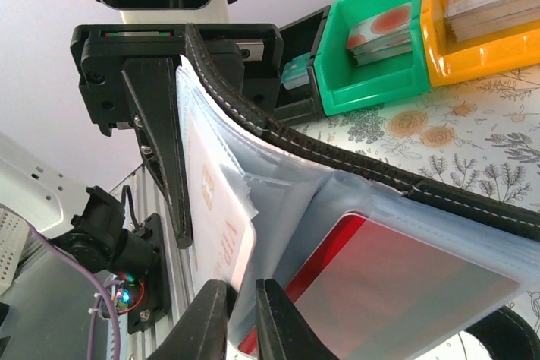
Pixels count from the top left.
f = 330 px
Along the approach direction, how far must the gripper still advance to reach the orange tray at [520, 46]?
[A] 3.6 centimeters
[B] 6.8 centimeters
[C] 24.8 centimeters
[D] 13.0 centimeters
[C]
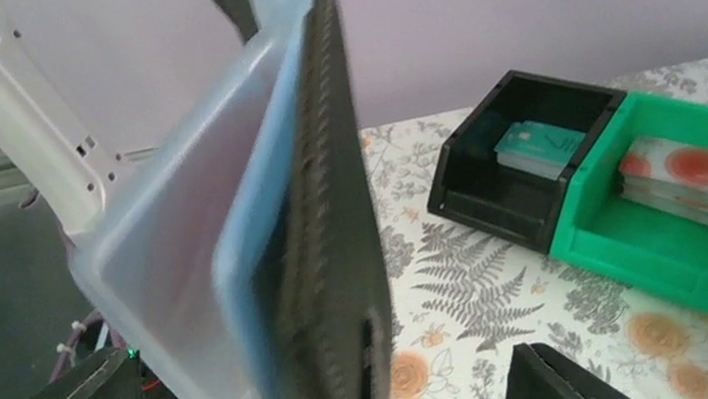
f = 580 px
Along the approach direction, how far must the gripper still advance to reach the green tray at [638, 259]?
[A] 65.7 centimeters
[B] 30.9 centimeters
[B]
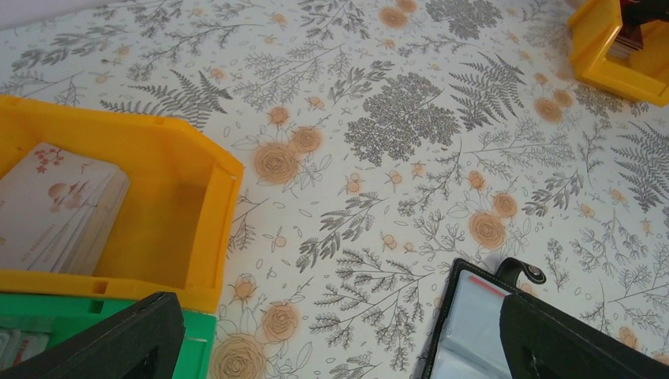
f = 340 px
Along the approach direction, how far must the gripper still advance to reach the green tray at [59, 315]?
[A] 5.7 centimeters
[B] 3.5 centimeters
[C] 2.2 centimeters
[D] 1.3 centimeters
[A]
